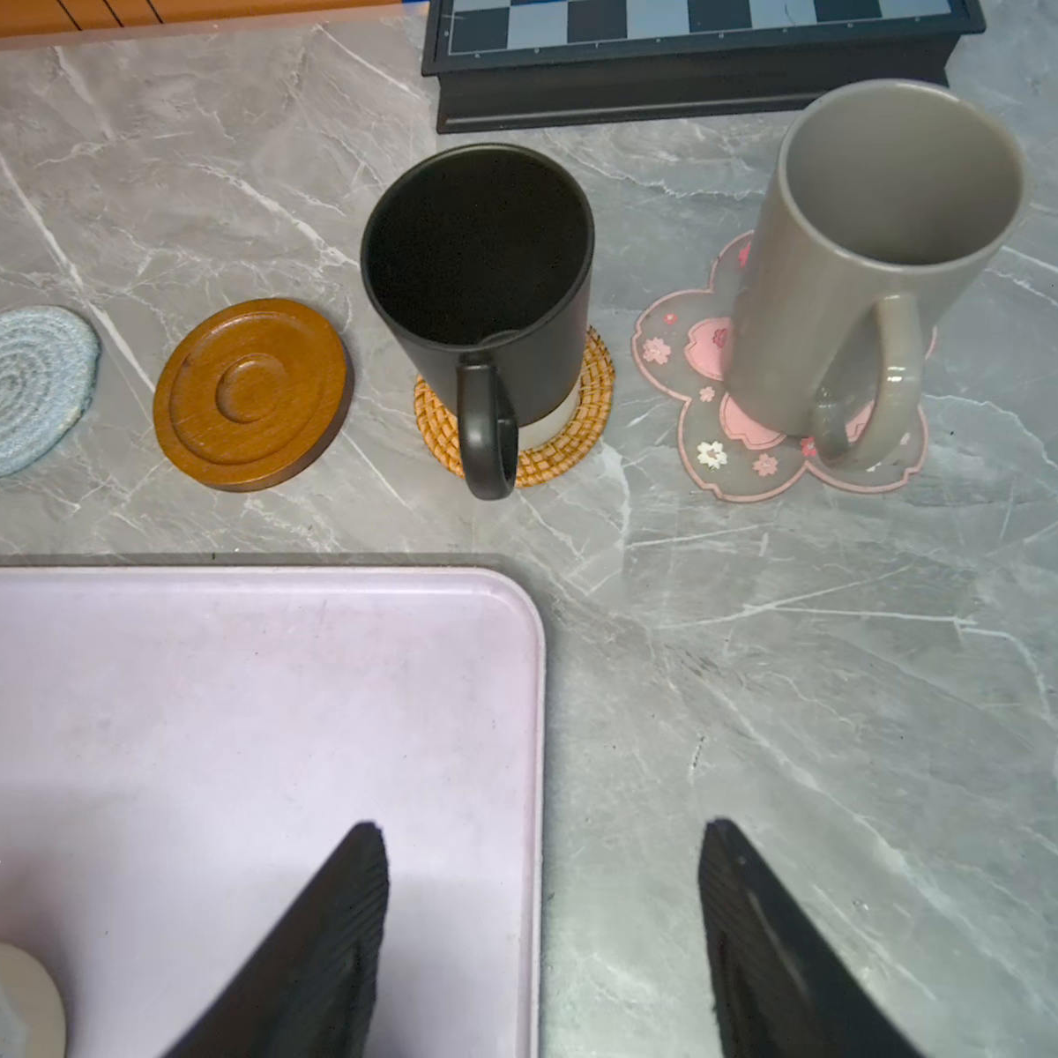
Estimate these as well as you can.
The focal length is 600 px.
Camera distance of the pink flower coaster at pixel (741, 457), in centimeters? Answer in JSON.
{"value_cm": 29.7}

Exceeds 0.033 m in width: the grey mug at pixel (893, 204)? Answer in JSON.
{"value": true}

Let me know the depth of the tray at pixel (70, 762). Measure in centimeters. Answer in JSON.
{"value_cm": 28.0}

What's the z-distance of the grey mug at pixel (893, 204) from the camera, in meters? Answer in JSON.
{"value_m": 0.245}

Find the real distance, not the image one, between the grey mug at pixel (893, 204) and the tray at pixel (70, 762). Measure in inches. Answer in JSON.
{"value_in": 17.1}

